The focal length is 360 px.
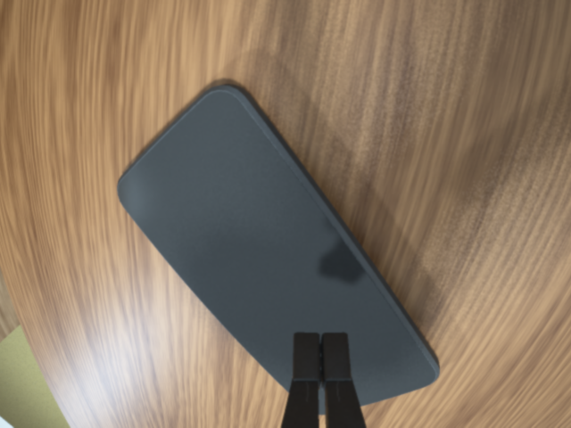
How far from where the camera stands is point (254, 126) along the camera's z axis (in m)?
0.115

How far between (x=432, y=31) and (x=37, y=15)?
169 millimetres

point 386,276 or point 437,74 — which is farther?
point 386,276

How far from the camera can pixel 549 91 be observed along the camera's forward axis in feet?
0.301

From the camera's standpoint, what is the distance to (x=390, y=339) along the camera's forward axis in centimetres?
13.7

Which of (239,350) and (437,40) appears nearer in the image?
(437,40)

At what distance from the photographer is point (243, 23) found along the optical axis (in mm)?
109

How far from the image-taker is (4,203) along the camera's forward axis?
18.5cm

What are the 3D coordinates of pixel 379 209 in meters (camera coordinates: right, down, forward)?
(0.033, -0.002, 0.125)

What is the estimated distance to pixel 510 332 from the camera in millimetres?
131

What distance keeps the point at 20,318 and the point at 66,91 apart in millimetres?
219

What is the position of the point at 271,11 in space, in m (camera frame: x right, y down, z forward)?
(-0.004, -0.066, 0.106)

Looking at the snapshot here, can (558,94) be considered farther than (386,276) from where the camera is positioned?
No

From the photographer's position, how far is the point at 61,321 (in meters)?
0.218

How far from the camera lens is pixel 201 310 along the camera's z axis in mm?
169

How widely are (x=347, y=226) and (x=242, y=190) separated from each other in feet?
0.131

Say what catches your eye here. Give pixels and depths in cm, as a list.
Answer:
- phone (268, 246): 13.3 cm

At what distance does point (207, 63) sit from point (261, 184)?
0.047 m
